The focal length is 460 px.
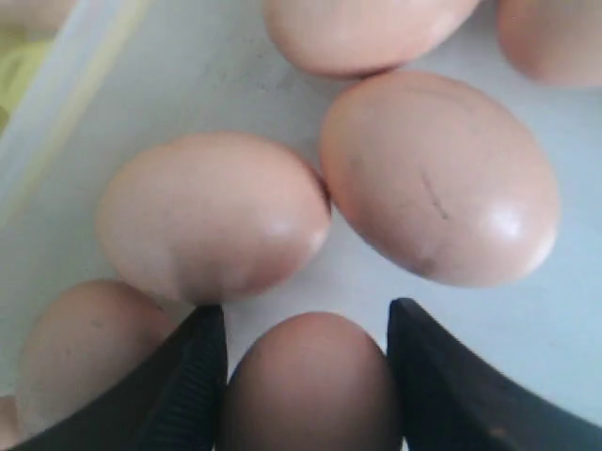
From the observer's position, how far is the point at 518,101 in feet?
0.450

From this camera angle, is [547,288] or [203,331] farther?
[547,288]

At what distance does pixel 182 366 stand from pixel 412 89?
0.072 m

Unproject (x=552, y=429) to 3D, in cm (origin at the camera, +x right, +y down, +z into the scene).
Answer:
(3.4, 3.0, 6.4)

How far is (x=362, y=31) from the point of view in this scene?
98 mm

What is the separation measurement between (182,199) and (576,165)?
0.112 meters

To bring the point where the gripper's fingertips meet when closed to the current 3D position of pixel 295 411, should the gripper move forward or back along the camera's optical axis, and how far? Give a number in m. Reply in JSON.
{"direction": "back", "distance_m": 0.033}

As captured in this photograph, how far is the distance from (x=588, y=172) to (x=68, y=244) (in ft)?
0.540

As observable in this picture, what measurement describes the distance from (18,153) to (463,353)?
143 mm

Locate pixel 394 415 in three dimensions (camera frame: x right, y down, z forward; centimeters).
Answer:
(1.9, 4.3, 9.5)

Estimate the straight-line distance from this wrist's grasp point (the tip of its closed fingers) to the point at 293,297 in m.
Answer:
0.031

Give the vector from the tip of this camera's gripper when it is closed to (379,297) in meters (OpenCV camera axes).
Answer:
(0.024, -0.005, 0.028)

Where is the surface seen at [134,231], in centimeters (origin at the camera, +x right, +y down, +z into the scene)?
(-3.5, 0.5, 9.9)

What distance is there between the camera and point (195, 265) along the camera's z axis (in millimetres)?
98

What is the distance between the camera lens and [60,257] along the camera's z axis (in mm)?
158

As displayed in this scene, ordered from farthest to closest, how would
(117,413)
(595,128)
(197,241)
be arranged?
(595,128) > (197,241) > (117,413)

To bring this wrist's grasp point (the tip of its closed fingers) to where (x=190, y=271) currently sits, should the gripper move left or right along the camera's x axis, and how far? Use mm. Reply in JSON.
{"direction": "left", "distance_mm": 25}

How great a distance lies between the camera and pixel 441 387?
8.1 centimetres

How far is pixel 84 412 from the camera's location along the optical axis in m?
0.072

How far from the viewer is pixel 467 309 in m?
0.146

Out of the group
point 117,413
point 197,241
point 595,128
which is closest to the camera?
point 117,413

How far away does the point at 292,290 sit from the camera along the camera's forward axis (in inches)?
5.92

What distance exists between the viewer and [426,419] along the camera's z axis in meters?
0.090

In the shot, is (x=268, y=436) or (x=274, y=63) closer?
(x=268, y=436)

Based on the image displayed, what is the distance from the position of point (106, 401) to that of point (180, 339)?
0.072 ft

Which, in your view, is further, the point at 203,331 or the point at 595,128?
the point at 595,128

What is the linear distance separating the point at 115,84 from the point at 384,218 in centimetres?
10.2
